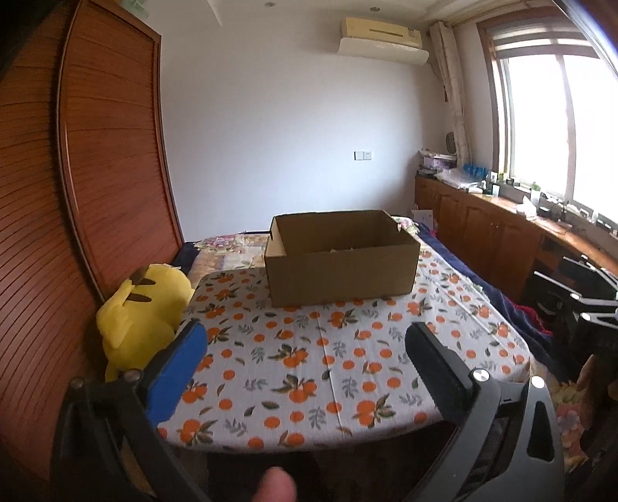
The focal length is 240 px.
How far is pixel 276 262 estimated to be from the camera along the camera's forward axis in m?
0.423

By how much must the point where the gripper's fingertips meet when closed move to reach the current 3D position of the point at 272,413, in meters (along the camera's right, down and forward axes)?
(-0.047, 0.179, 0.138)

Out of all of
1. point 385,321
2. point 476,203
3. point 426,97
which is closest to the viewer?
point 385,321

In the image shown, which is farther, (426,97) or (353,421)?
(426,97)

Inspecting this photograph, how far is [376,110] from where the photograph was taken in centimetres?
187.4

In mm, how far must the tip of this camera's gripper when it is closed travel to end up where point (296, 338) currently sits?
292

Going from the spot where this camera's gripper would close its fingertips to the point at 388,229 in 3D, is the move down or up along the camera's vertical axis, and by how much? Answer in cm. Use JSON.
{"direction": "up", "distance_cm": 10.3}

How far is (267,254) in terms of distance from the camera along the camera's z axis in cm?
43.8

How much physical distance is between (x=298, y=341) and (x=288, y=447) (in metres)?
0.192

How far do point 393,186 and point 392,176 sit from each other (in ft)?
0.352

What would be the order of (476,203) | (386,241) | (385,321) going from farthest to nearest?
(476,203)
(386,241)
(385,321)

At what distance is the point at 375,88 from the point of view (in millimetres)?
1766

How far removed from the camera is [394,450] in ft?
1.178

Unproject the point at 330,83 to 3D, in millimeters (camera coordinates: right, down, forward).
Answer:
(214, -1561, 1726)

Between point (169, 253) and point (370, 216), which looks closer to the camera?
point (370, 216)

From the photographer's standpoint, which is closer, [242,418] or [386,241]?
[242,418]

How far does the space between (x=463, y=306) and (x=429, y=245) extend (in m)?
0.906

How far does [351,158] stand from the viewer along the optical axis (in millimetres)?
2076

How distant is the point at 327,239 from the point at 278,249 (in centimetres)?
15.4

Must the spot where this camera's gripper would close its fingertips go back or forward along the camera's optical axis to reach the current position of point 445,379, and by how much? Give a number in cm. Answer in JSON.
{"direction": "back", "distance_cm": 6.1}

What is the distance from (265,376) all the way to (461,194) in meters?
1.884

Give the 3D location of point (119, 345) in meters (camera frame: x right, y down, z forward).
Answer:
(-0.480, 0.230, 0.432)

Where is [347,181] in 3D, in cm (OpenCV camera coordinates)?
(39.1, -71.2, 218.3)

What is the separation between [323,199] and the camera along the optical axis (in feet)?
7.349

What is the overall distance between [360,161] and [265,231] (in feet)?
3.919

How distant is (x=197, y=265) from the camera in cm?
107.5

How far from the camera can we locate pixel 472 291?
1.508 feet
